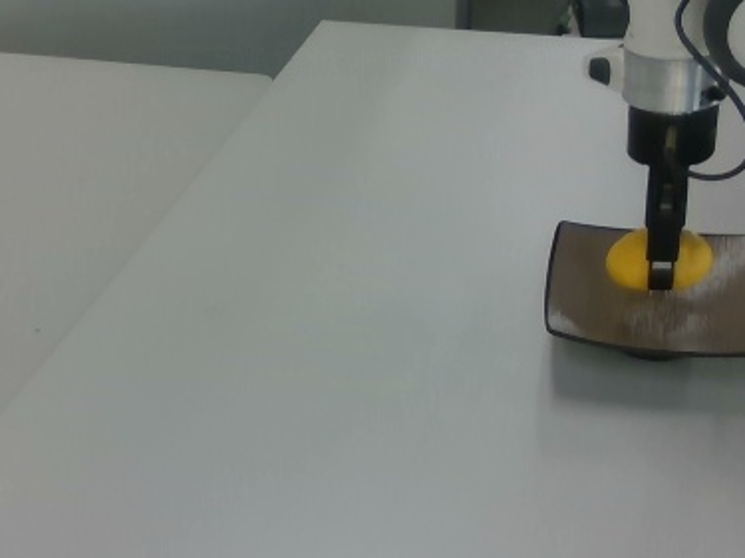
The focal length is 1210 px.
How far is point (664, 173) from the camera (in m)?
1.067
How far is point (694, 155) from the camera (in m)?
1.056
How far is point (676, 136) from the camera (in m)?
1.045
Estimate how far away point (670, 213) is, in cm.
105.4
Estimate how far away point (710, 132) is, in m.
1.051
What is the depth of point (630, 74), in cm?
103.9
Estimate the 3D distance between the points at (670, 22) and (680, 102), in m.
0.069
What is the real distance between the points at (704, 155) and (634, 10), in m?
0.145
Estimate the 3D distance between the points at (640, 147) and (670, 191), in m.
0.047
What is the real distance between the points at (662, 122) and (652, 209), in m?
0.075
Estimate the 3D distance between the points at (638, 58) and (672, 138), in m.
0.077
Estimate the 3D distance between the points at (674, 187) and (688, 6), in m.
0.163
